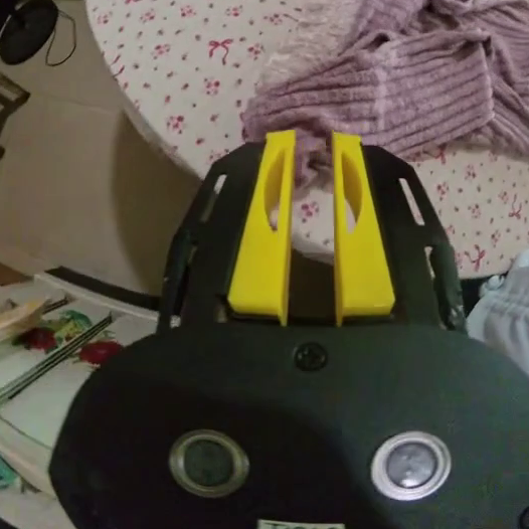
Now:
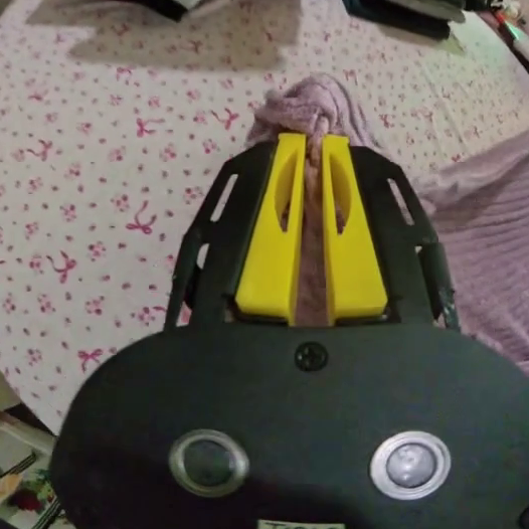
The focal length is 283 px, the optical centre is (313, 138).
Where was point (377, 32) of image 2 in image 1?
out of view
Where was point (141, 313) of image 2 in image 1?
[272, 17]
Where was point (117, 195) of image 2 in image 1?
out of view
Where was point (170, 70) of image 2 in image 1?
out of view
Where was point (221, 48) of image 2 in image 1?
out of view
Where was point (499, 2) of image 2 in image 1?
out of view
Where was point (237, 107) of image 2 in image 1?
out of view
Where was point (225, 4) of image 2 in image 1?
out of view
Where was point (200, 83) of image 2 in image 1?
out of view
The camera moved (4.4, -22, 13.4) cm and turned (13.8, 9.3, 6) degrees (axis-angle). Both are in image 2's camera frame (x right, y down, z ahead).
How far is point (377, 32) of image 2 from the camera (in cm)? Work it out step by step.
Same point in image 1: out of view, so can't triangulate
Depth by eye ≈ 56.0 cm
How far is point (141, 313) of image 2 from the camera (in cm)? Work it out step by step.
Same point in image 1: (272, 17)
Lens distortion: too large to triangulate
Depth by eye ≈ 20.3 cm
